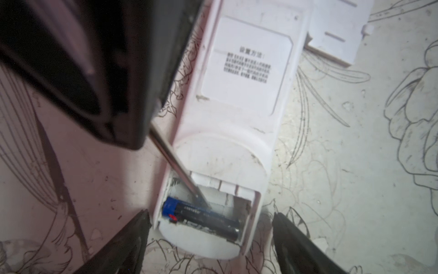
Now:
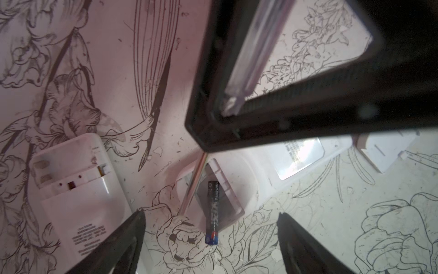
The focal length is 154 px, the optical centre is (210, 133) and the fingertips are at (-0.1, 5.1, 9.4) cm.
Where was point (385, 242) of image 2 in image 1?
[433, 132]
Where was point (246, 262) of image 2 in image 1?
out of view
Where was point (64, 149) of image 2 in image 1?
out of view
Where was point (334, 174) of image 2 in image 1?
[316, 103]
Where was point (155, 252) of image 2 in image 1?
out of view
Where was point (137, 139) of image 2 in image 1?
[63, 241]
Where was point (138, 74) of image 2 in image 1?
[15, 166]
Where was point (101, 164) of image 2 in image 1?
out of view
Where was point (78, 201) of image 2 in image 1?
out of view
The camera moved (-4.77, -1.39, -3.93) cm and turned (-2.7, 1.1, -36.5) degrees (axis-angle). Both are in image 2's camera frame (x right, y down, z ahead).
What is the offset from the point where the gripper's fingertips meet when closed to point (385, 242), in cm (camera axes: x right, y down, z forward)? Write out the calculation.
In image 1: (433, 132)
Lens distortion: small, but non-square pixels can throw off triangulation
Depth ≈ 14.8 cm
Right of the camera ≈ 16.9 cm
Down from the camera ≈ 9.8 cm
From the fingertips = (right, down, depth) - fingertips = (16.9, 9.8, 14.8) - (-0.1, 5.1, 9.4) = (17.0, 4.7, 5.4) cm
Between the fingers? no
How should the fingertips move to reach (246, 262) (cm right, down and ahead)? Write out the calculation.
In image 1: out of view, so can't triangulate
Depth ≈ 14.5 cm
Right of the camera ≈ 3.5 cm
Down from the camera ≈ 11.3 cm
From the fingertips = (right, down, depth) - fingertips = (3.5, 11.3, 14.5) - (-0.1, 5.1, 9.4) = (3.6, 6.2, 5.1) cm
Between the fingers? no
